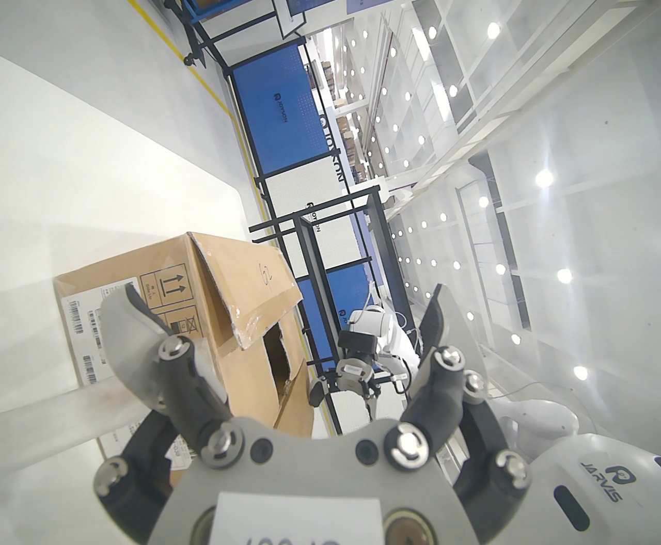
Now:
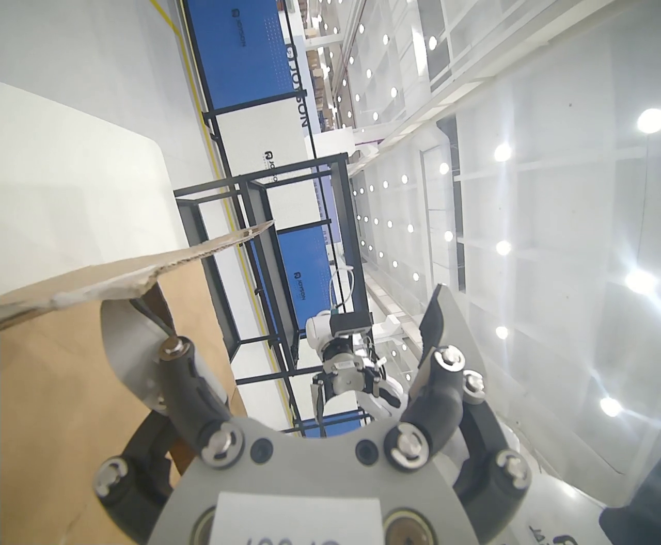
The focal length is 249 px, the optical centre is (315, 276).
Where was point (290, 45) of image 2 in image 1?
[323, 116]
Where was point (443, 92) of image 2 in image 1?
[470, 132]
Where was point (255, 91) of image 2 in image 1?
[297, 156]
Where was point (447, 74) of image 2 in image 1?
[472, 115]
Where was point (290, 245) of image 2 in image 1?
[338, 284]
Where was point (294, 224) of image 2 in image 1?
[339, 263]
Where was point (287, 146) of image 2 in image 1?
[327, 197]
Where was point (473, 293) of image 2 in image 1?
[540, 330]
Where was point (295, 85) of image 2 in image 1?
[330, 147]
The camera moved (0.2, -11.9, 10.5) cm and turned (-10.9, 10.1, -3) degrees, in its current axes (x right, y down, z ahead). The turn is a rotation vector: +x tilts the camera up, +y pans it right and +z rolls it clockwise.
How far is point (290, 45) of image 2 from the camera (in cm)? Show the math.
Match in image 1: (323, 116)
Lens distortion: too large to triangulate
Estimated depth ≈ 249.5 cm
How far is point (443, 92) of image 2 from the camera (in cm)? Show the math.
Match in image 1: (470, 132)
Lens distortion: too large to triangulate
Estimated depth ≈ 417.2 cm
